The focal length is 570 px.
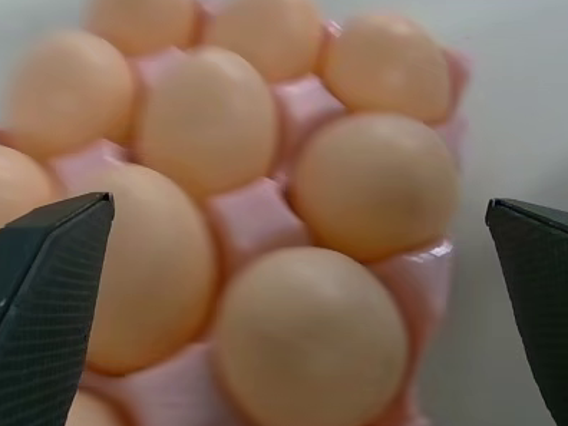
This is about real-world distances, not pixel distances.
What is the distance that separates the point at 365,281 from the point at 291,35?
0.10 meters

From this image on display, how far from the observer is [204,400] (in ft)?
0.37

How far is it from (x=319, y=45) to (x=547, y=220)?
0.396ft

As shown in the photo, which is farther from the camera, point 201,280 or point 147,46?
point 147,46

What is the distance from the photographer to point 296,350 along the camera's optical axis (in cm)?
11.0

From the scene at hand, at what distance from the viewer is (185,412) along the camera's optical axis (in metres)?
0.11

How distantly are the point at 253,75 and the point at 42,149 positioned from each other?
0.214 feet

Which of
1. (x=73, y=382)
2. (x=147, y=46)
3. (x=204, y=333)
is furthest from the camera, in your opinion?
(x=147, y=46)

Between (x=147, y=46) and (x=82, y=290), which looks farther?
(x=147, y=46)

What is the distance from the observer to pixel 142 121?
0.16 meters

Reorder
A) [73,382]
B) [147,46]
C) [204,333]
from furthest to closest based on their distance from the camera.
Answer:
1. [147,46]
2. [204,333]
3. [73,382]

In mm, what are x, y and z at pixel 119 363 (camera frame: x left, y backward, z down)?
(34, -116, 31)

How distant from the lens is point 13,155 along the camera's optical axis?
146mm

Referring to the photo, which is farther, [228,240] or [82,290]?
[228,240]

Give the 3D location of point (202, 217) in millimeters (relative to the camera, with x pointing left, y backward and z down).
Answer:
(20, -140, 1)

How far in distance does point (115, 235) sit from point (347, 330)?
0.06m

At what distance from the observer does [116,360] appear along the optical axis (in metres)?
0.12

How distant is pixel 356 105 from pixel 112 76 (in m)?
0.07

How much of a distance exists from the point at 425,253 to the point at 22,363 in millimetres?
96

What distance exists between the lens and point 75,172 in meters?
0.15

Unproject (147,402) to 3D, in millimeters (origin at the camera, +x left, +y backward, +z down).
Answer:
(27, -111, 37)

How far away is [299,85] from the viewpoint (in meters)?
0.17

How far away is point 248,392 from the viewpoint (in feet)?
0.36
